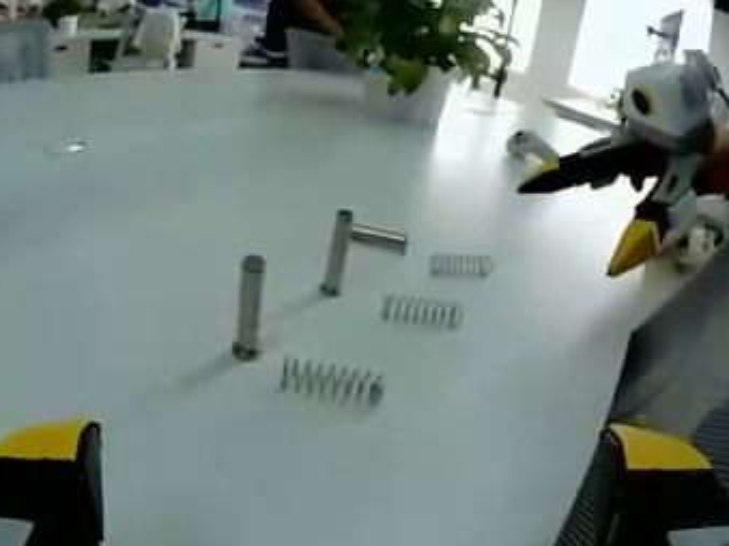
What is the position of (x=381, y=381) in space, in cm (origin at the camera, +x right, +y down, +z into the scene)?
(0.9, 6.0, 24.6)

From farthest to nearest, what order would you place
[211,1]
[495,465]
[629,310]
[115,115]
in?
[211,1], [115,115], [629,310], [495,465]

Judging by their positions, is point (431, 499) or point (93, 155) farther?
point (93, 155)

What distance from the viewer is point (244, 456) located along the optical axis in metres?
0.18

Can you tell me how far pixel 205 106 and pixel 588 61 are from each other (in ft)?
15.69

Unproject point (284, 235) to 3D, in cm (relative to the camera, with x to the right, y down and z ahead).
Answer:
(-6.6, -3.1, 37.5)

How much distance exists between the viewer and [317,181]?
504mm

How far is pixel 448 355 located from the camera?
0.905ft

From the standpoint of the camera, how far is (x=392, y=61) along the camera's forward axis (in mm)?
806

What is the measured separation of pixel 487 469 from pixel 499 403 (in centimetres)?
5.1

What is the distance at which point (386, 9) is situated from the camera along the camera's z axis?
0.77 metres

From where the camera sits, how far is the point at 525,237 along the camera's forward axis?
469mm

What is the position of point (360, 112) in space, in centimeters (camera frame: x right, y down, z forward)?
(-0.9, -34.0, 92.9)

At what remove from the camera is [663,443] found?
8.7 cm

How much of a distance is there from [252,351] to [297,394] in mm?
37

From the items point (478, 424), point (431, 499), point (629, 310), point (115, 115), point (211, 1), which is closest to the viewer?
point (431, 499)

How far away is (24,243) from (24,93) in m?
0.69

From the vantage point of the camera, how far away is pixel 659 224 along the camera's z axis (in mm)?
251

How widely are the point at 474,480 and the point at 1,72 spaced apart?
120.4cm

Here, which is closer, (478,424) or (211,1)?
(478,424)

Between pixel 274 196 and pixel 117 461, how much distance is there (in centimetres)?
32.1

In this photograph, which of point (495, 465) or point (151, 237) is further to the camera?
point (151, 237)

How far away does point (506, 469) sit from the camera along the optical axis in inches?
7.97
